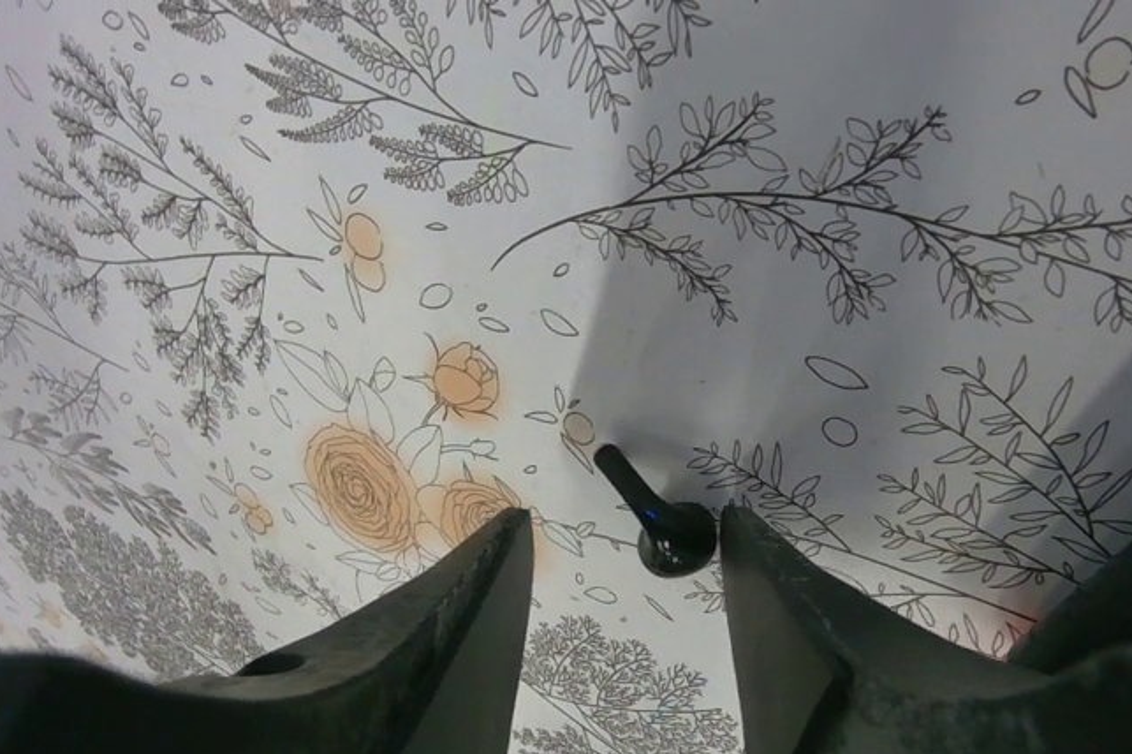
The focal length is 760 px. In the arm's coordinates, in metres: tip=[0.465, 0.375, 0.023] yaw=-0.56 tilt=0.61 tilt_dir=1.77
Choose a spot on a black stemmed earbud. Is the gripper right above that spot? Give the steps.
Black stemmed earbud: pixel (676, 538)
Spot straight below the gripper: (646, 502)
Offset right in the image ≈ 0.007 m
Offset up in the image ≈ -0.006 m
Image right, in the arm's axes = (cos(yaw), sin(yaw)) = (cos(-0.56), sin(-0.56)) = (0.847, -0.531)
Image up, in the arm's axes = (-sin(yaw), cos(yaw)) = (0.531, 0.847)
Move = offset right * image right + offset up * image up = 0.007 * (0.847, -0.531) + (-0.006) * (0.531, 0.847) = (0.003, -0.009) m
Target = tip + move = (0.465, 0.375) + (0.003, -0.009) = (0.468, 0.366) m
Distance to move = sqrt(0.003^2 + (-0.009)^2) = 0.009 m
Lined up (within 0.02 m)? 0.009 < 0.02, so yes
